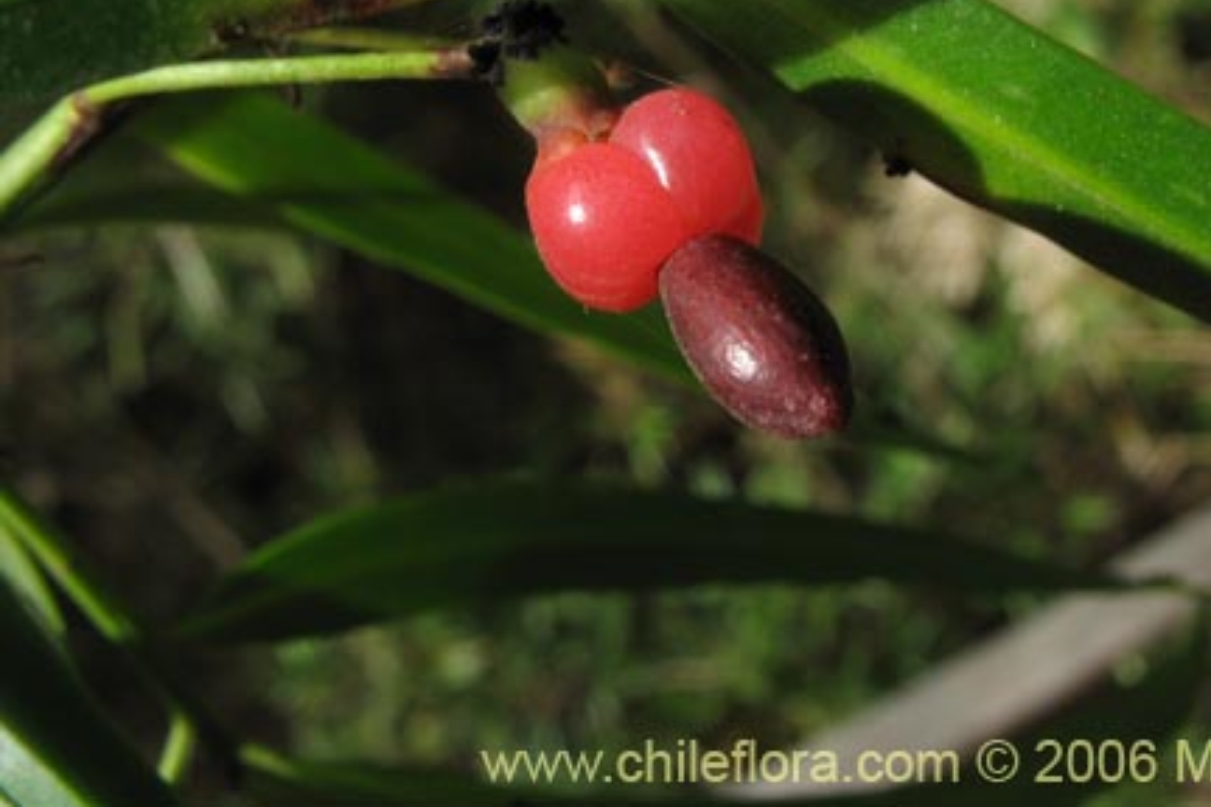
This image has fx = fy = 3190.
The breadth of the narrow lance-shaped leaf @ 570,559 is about 5 millimeters.
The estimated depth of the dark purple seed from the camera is 97 millimeters.
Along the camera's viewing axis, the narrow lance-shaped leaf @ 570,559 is 150 millimeters out.
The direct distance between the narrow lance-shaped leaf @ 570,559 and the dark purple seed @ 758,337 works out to 55 millimeters.
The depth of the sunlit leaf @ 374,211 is 147 millimeters.
